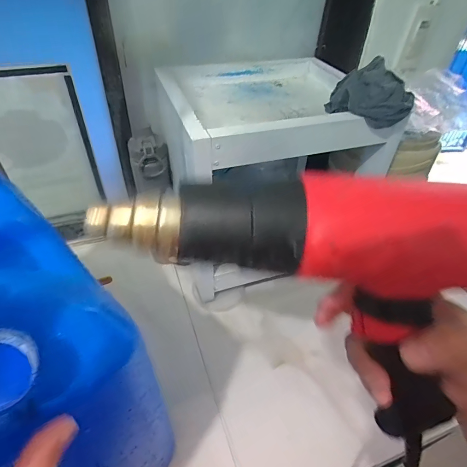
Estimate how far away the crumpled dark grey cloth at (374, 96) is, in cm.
52.2
